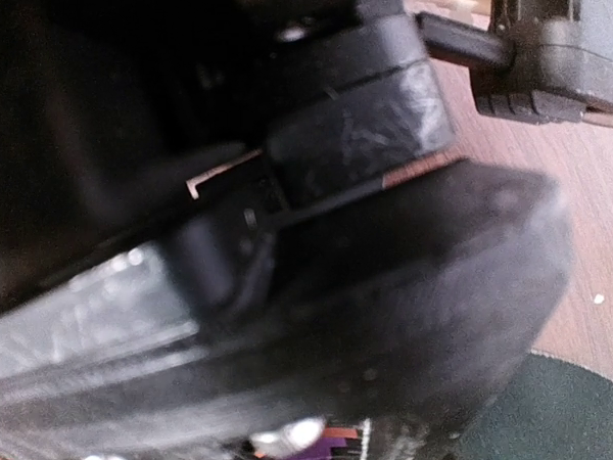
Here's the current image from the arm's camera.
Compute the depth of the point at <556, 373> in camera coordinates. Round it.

about 0.09 m

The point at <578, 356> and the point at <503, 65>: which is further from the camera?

the point at <578, 356>

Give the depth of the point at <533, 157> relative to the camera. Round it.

about 0.10 m

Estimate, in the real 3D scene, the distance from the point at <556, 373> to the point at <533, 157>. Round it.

about 0.08 m

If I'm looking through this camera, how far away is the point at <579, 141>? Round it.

about 0.10 m

